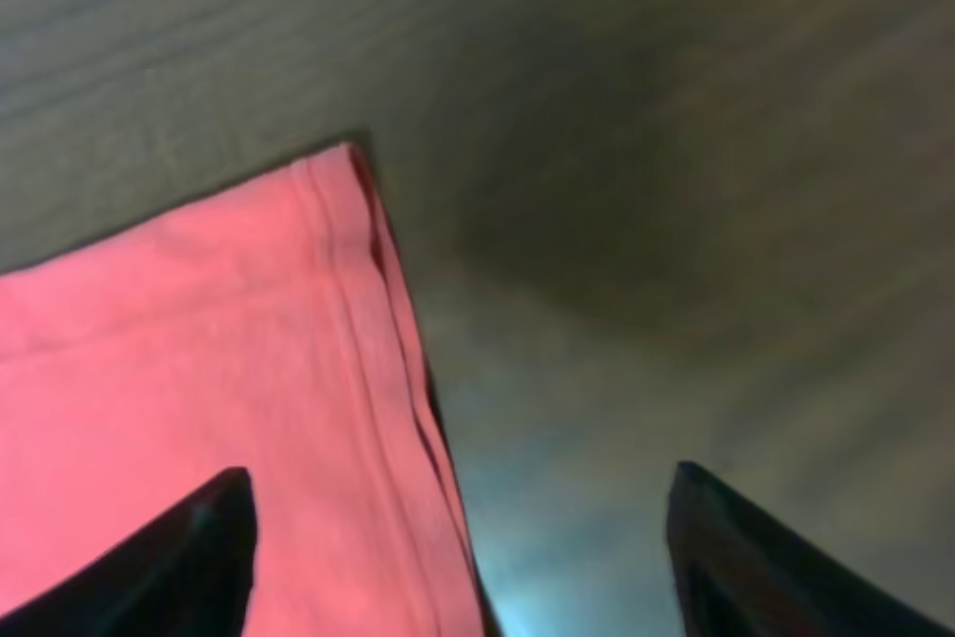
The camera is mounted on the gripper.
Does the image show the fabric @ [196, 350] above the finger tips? yes
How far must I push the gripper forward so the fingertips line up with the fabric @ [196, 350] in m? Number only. 0.096
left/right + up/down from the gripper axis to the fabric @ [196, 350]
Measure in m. left by 0.082; down by 0.027
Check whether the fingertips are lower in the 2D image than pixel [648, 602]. no
